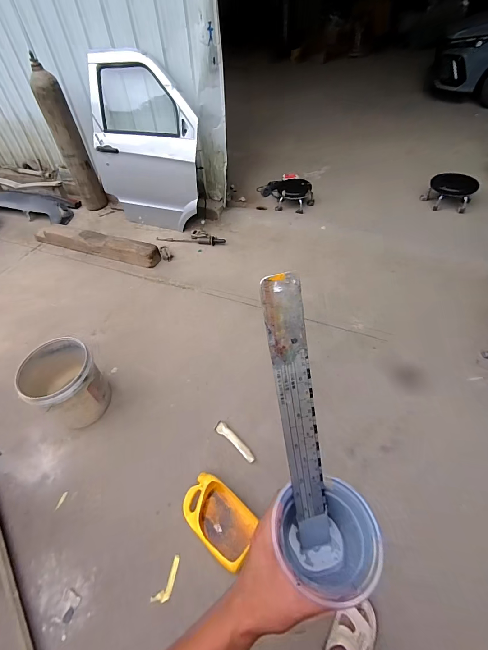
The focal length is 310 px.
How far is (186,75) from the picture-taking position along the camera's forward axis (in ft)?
5.828

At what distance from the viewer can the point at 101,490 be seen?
4.415 feet

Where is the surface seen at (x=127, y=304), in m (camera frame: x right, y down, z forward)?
(-0.769, -0.161, 1.962)

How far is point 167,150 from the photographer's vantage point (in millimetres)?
1987

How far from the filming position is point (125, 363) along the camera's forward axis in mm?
1681

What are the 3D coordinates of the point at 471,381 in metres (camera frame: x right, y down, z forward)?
(1.027, 0.226, 1.544)

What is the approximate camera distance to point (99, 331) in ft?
5.985

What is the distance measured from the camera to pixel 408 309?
6.107ft

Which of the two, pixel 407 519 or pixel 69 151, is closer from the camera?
pixel 407 519

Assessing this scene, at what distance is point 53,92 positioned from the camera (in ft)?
6.146

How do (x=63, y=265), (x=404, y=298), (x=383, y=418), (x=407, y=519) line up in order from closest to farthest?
1. (x=407, y=519)
2. (x=383, y=418)
3. (x=404, y=298)
4. (x=63, y=265)

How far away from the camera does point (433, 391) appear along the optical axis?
1.528m

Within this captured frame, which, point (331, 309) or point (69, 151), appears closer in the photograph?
point (331, 309)

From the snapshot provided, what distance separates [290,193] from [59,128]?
185.5 cm

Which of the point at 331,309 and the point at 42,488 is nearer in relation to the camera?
the point at 42,488

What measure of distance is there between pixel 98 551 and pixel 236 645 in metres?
1.162

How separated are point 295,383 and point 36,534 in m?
1.485

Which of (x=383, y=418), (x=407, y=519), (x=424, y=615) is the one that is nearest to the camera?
(x=424, y=615)

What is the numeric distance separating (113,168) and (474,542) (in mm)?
2852

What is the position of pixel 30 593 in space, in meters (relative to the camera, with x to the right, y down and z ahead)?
(-0.742, 0.903, 1.153)

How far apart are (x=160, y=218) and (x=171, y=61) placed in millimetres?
1084

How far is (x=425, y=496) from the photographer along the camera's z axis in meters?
1.370

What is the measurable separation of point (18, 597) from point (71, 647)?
0.802 feet
